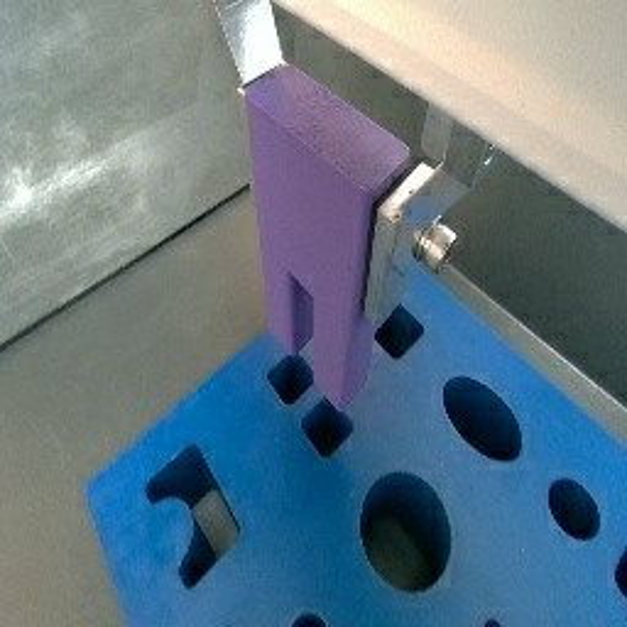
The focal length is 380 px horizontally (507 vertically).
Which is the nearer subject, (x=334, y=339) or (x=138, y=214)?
(x=334, y=339)

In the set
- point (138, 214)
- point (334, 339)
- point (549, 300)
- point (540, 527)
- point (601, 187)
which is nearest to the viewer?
point (601, 187)

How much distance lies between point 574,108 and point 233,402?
0.195 m

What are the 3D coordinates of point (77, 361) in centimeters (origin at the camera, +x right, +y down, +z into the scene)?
(-18.7, 2.9, 31.0)

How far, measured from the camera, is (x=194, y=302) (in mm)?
335

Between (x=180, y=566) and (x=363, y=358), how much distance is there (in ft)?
0.380

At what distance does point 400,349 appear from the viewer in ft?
0.920

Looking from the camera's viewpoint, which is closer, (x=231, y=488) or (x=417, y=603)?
(x=417, y=603)

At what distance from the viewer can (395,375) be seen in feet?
0.746

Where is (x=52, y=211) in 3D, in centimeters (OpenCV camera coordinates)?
(-22.5, -6.8, 33.6)

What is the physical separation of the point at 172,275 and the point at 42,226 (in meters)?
0.114

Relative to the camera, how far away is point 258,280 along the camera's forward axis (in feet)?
1.128

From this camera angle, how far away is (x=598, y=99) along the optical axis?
59mm

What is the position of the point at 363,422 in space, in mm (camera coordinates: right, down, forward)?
(32, 46, 213)

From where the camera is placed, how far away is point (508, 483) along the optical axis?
0.630 feet

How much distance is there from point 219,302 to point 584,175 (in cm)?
29.7

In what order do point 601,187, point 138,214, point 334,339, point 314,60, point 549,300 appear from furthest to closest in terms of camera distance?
point 314,60 → point 138,214 → point 549,300 → point 334,339 → point 601,187

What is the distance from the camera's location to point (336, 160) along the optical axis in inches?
4.23

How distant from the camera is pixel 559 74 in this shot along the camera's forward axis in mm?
61

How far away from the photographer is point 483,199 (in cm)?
30.5

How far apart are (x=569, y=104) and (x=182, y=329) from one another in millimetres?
300

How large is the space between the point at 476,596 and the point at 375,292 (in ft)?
0.398

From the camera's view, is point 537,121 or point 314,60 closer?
point 537,121
